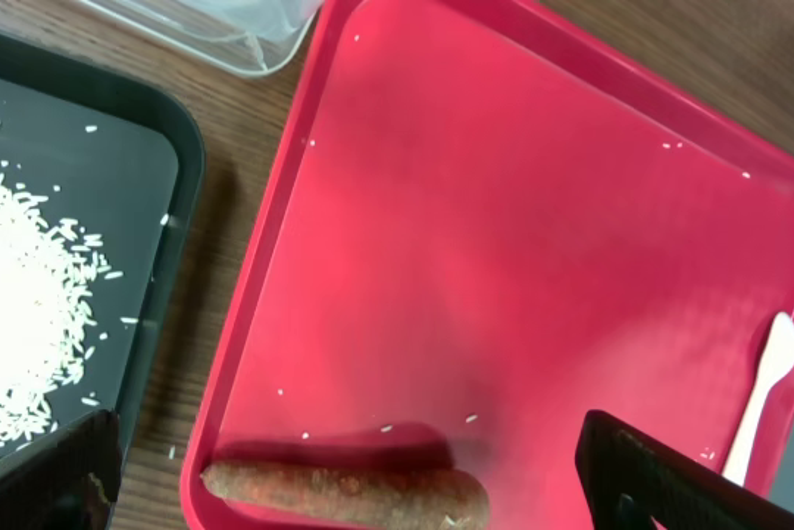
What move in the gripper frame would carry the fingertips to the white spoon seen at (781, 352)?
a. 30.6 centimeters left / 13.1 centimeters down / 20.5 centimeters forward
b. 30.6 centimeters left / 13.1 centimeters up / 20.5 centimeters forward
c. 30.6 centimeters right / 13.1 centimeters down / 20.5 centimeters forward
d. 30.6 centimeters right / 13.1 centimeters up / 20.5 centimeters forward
c.
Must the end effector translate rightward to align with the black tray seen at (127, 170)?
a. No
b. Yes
a.
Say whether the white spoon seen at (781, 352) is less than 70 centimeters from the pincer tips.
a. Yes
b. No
a.
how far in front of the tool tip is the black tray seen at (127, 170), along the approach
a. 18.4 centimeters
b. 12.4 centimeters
b.
